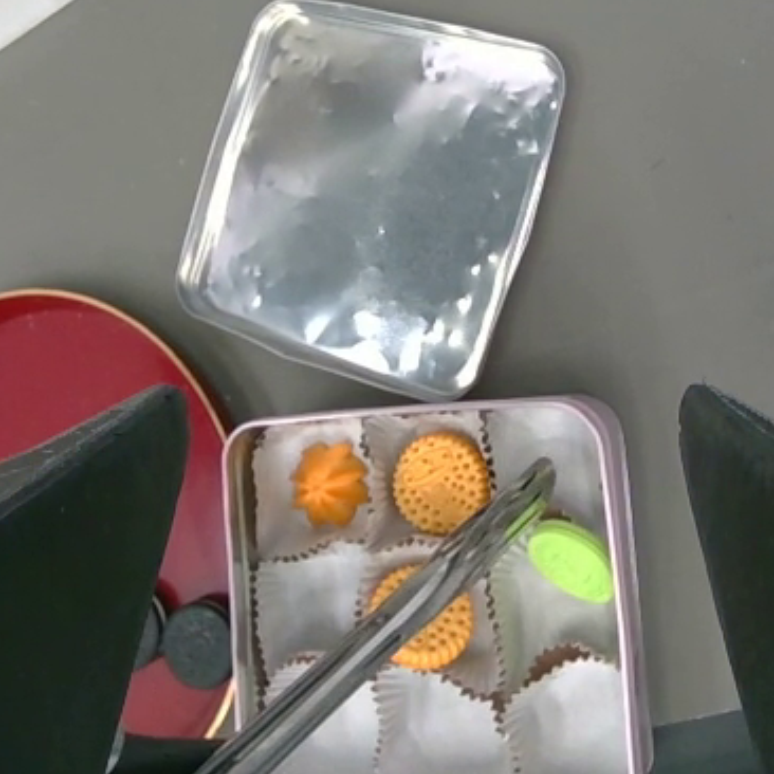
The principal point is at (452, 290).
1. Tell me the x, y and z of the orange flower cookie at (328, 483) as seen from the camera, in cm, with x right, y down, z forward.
(-6.2, 9.7, 41.7)
